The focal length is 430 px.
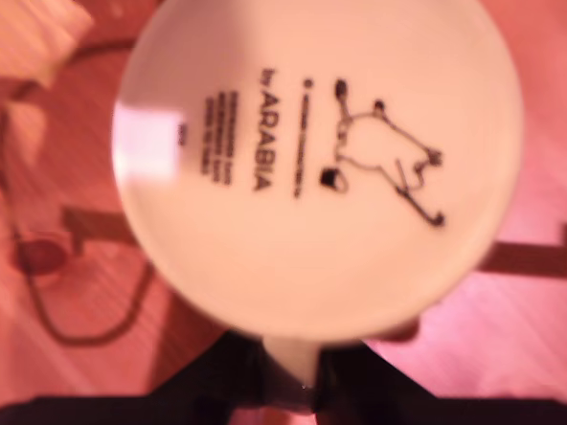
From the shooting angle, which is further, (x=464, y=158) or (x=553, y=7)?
(x=553, y=7)

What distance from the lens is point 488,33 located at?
73 mm

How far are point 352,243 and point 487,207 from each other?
22 mm

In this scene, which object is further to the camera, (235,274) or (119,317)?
(119,317)

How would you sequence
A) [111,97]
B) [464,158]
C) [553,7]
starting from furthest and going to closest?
[111,97] → [553,7] → [464,158]

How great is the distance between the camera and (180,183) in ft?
0.258

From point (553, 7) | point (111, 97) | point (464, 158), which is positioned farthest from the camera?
point (111, 97)

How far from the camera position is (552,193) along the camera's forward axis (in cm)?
14.6

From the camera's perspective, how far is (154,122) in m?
0.079

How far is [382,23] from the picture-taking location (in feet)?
0.243

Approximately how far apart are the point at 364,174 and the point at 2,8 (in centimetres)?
17.4

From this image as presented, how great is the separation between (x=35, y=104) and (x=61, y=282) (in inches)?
2.86

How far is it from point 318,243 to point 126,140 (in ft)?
0.129

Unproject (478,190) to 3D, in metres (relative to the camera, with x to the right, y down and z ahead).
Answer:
(0.032, -0.004, 0.072)

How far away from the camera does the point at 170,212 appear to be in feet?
0.258

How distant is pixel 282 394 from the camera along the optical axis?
99mm

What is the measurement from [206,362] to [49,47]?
0.145 meters

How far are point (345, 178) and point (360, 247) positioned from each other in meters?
0.012

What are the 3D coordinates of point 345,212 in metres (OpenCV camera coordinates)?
(0.011, 0.000, 0.076)

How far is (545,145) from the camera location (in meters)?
0.145

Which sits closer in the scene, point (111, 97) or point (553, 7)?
point (553, 7)

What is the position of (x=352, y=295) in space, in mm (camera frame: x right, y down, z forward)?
(12, 14, 75)

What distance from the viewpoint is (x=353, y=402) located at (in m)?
0.078
